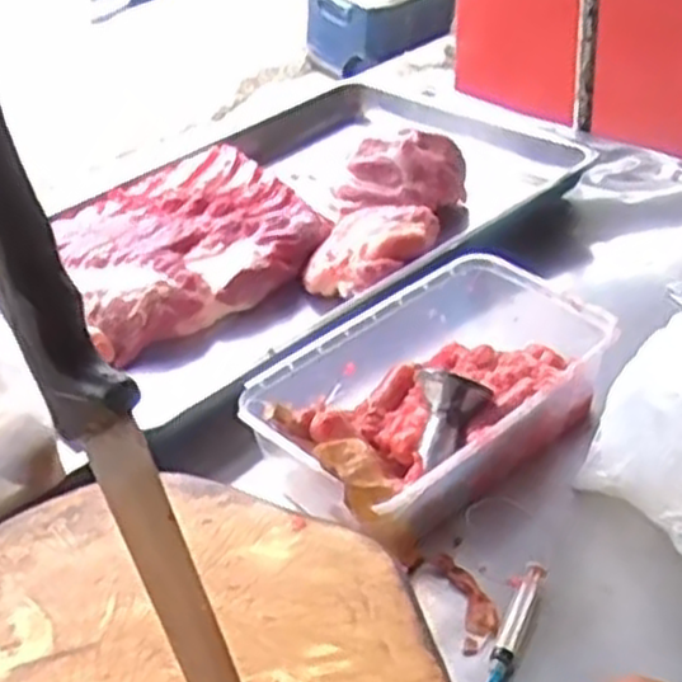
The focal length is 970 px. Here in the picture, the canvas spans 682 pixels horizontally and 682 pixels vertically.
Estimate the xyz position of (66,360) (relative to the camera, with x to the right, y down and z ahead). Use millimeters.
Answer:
(-97, 7, 342)

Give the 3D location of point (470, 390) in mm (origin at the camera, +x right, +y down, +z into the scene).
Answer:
(88, 34, 655)

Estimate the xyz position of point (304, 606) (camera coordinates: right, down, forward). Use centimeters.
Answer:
(-1.9, 13.9, 50.2)

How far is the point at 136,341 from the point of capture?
0.851 meters

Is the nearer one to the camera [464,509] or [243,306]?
[464,509]

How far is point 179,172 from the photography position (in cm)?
104.8

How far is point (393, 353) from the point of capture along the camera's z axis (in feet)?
2.517

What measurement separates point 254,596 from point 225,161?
2.087ft

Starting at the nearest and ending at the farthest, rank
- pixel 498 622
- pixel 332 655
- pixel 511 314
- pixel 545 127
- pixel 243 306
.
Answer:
pixel 332 655
pixel 498 622
pixel 511 314
pixel 243 306
pixel 545 127

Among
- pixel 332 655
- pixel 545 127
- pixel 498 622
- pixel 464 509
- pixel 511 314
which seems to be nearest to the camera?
pixel 332 655

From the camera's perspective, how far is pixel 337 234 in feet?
3.071

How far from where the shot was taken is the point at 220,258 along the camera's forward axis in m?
0.896

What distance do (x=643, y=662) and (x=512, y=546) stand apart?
111 mm

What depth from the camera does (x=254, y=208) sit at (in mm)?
955

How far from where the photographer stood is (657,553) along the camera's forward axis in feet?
2.052

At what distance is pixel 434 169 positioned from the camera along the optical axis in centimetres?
98.8

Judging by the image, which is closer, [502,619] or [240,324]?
[502,619]

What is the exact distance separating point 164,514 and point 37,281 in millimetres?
94

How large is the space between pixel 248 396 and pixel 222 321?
8.48 inches

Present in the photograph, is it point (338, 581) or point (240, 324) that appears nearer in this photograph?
point (338, 581)

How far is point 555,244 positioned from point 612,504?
337 millimetres

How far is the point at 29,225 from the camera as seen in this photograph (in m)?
0.333

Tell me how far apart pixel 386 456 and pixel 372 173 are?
15.62 inches
